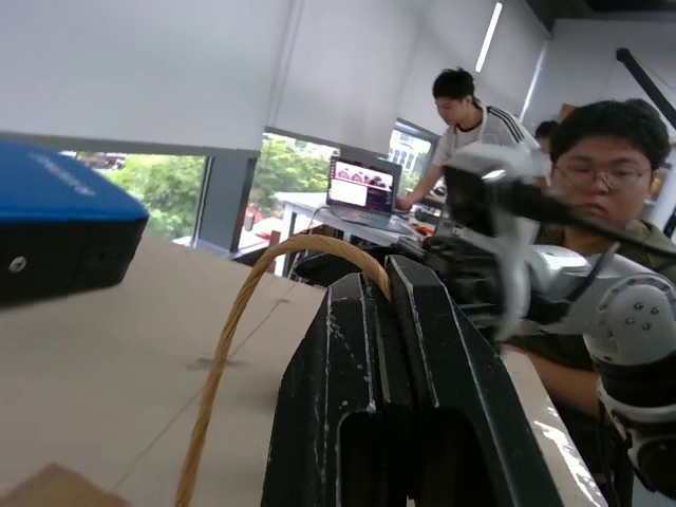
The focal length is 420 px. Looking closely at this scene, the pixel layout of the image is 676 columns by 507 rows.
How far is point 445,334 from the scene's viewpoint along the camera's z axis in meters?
0.066

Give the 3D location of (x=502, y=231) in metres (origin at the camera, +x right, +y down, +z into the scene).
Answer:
(0.095, -0.013, 0.242)

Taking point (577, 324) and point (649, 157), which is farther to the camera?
point (649, 157)

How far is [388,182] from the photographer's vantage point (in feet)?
5.519

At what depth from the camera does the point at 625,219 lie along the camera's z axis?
752mm

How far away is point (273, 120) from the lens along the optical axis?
4.900 ft

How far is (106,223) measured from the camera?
1.458 ft

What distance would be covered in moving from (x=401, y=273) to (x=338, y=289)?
0.013m

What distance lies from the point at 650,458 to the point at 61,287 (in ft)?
1.828

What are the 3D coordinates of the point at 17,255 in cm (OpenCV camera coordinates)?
(-29.2, 0.0, 37.3)

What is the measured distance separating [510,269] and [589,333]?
11.3cm

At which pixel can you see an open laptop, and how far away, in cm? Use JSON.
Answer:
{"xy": [361, 188], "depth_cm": 165.3}

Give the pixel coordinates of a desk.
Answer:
(301, 204)

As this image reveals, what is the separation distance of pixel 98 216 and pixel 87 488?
27.8 centimetres

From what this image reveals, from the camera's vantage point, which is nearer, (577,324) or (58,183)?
(577,324)

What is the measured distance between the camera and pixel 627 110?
717 mm

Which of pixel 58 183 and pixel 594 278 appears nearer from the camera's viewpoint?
pixel 594 278

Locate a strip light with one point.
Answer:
(489, 35)

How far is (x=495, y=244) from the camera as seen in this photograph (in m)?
0.246

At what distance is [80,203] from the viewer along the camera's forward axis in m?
0.436
